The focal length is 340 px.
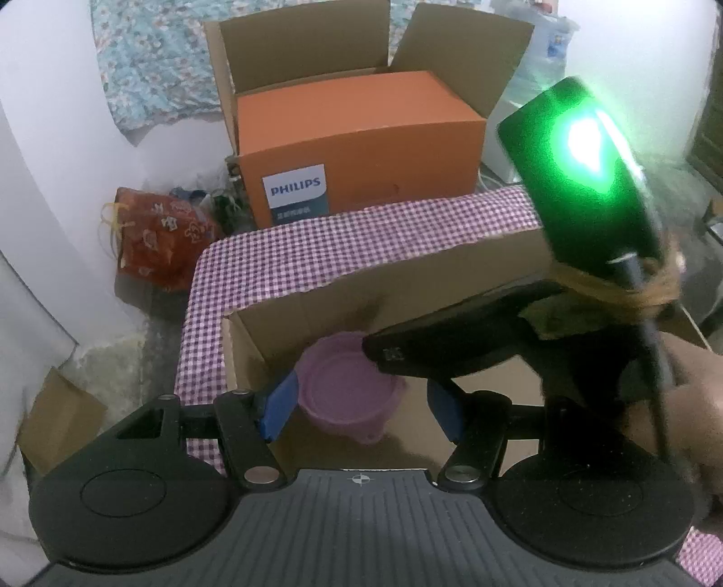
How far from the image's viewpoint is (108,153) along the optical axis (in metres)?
0.781

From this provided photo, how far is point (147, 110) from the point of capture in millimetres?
878

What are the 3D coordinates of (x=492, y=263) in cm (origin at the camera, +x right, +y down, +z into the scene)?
(9.6, -2.6, 23.8)

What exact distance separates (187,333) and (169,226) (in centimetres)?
60.7

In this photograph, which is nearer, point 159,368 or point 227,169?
point 159,368

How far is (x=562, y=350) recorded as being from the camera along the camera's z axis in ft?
0.329

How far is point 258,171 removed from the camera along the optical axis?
471 mm

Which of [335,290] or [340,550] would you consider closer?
[340,550]

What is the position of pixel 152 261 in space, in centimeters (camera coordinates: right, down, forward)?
(-52.8, -9.0, 73.3)

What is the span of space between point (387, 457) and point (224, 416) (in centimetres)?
18.1

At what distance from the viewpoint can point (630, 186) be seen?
0.070 m

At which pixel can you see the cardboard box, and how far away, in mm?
[316, 312], 220 mm

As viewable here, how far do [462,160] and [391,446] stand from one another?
0.508 m

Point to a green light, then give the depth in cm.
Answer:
[582,149], 7.8 cm

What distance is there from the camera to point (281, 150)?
459 mm

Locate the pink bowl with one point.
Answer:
(348, 389)

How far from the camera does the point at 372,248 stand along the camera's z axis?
1.240 feet

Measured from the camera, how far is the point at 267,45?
0.610m

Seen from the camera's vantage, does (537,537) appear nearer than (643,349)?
Yes

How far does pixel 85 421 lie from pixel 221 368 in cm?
75.1
